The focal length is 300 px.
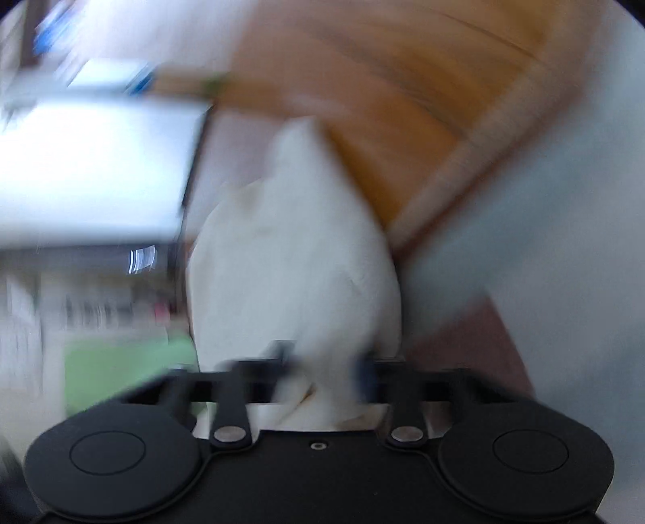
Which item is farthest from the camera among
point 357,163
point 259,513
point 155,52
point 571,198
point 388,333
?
point 155,52

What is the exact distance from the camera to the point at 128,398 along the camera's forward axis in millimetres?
71

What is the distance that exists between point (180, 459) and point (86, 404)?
4.079 ft

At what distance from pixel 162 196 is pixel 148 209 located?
0.152 m

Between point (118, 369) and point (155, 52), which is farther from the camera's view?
point (118, 369)

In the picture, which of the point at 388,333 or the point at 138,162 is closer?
the point at 388,333

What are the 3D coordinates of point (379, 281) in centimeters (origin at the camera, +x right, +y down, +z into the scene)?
(2.8, -0.1, 13.5)

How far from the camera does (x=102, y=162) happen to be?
110.4cm

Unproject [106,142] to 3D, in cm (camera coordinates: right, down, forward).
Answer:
(-95.5, -63.6, 101.7)

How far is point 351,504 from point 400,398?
0.122 ft

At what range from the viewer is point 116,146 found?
1.057 meters

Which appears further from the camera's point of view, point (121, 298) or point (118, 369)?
point (121, 298)

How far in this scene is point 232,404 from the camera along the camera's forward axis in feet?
0.232

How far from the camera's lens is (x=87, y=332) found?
1.037 m

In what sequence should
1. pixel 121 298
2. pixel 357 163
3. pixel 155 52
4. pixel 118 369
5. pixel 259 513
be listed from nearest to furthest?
pixel 259 513 < pixel 357 163 < pixel 155 52 < pixel 118 369 < pixel 121 298

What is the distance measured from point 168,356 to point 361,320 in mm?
1175

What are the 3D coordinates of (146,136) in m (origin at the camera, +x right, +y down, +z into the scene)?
(-0.742, -0.637, 1.059)

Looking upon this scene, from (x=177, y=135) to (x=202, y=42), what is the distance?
46.1 centimetres

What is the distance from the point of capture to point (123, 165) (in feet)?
3.803

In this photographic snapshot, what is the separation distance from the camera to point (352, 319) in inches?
5.13

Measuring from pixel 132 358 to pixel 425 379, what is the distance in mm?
1250

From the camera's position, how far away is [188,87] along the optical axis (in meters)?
0.897

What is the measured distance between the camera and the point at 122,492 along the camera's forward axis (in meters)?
0.035
